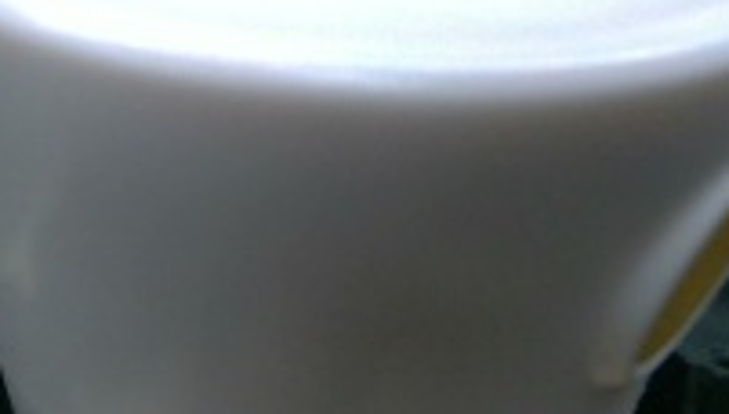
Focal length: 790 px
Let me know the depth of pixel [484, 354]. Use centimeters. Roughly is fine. About 5 cm.
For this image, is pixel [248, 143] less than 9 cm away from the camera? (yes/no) Yes.
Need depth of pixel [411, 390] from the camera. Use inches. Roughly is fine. Looks like 2 in.
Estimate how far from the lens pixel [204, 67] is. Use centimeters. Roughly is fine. The camera is 4 cm from pixel [204, 67].
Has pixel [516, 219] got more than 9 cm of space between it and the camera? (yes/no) No.
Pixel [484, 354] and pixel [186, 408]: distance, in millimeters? That's roughly 19 mm.
